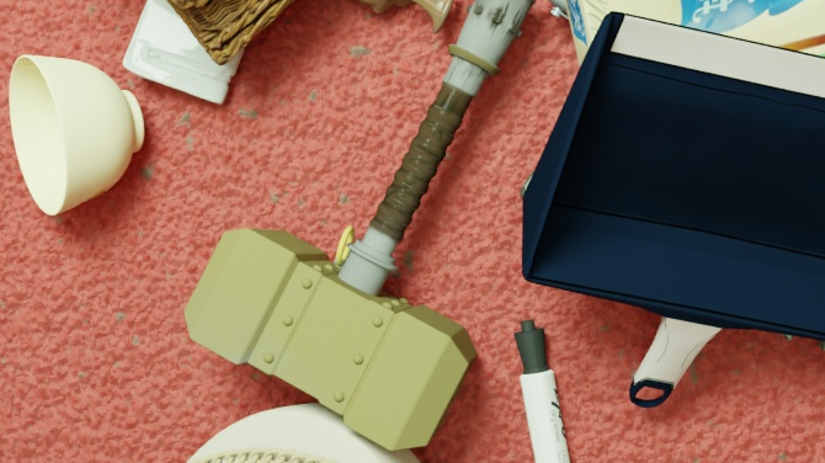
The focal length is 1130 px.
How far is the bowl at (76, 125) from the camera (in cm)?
84.3
